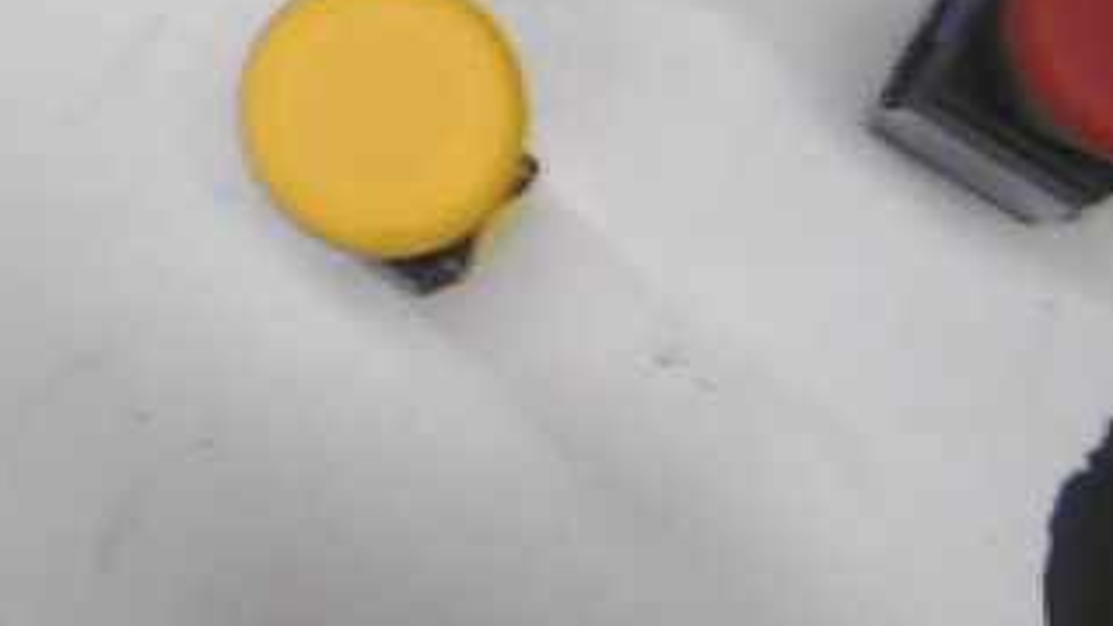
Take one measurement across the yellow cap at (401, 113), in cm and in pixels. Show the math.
Real size ≈ 3.7 cm
Endpoints: (243, 113), (526, 113)
Apparent size = 526 - 243 = 283 px
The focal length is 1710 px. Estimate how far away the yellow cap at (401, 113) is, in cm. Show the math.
Depth = focal length * real size / apparent size = 1710 * 3.7 / 283 = 22.4 cm
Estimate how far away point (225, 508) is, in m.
0.286
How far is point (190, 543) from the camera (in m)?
0.285
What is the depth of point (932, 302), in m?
0.294
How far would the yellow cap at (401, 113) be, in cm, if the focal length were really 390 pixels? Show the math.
Depth = focal length * real size / apparent size = 390 * 3.7 / 283 = 5.1 cm
